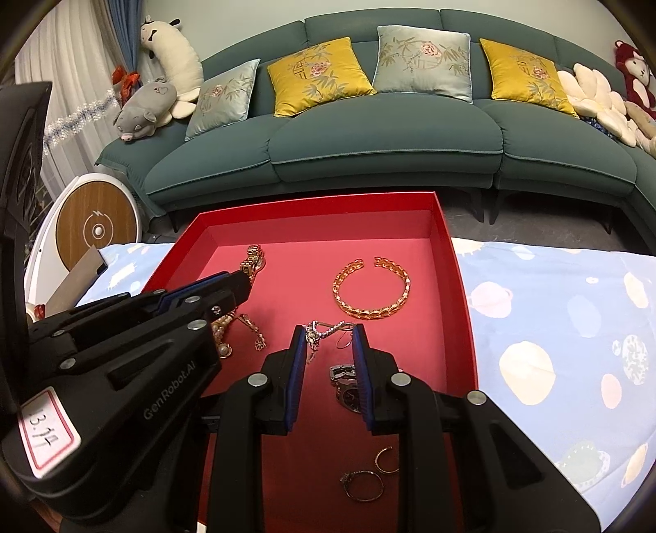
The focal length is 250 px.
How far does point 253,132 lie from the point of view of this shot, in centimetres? 77.9 centimetres
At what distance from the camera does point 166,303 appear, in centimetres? 10.4 centimetres
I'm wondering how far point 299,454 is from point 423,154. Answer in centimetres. 67.9 centimetres
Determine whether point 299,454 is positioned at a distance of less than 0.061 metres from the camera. Nope
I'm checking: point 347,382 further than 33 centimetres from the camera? Nope
